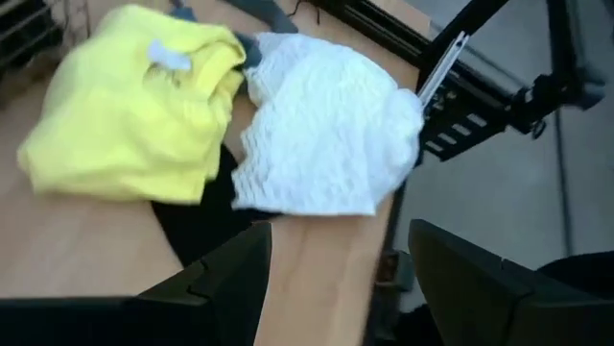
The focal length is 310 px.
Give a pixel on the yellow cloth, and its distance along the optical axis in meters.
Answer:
(125,106), 0.304 meters

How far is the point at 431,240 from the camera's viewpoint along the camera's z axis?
89mm

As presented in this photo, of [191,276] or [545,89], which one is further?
[545,89]

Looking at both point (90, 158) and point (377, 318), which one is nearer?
point (90, 158)

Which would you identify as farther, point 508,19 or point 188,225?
point 508,19

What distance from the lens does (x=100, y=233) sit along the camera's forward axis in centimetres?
33.1

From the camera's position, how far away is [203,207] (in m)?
0.364

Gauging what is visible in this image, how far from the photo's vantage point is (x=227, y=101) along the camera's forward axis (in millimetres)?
408

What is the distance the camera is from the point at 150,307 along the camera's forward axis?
0.132 ft

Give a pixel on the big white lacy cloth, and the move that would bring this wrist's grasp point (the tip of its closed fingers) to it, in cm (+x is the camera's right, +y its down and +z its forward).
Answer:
(326, 135), offset (1.2, -7.2, 28.8)

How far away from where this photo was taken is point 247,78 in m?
0.423

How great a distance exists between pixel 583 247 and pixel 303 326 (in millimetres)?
2583

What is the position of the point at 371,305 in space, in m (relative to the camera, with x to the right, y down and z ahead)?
(0.083, 0.171, 0.411)

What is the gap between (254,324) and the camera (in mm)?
87

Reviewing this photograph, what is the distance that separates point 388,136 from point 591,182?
9.602 ft

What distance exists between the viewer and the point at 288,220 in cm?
41.0

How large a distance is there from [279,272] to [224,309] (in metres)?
0.333

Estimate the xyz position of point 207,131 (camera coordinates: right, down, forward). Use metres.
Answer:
(-0.105, -0.047, 0.321)

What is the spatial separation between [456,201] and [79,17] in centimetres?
188.4
